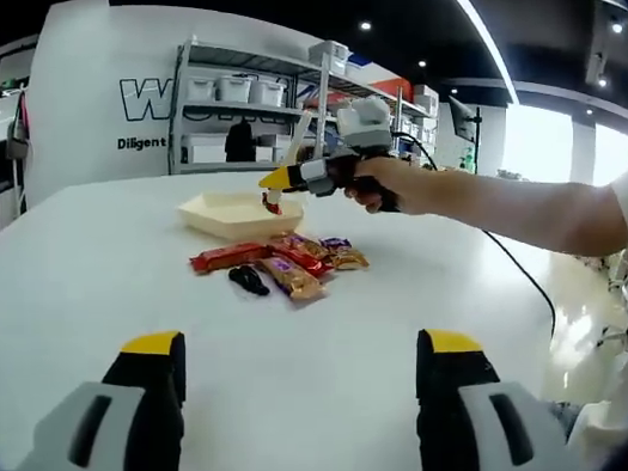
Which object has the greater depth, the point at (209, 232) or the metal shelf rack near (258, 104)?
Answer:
The metal shelf rack near (258, 104) is further away.
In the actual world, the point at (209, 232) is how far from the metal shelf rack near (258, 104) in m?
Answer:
My estimate is 2.08 m.
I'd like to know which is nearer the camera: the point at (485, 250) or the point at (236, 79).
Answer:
The point at (485, 250), it seems.
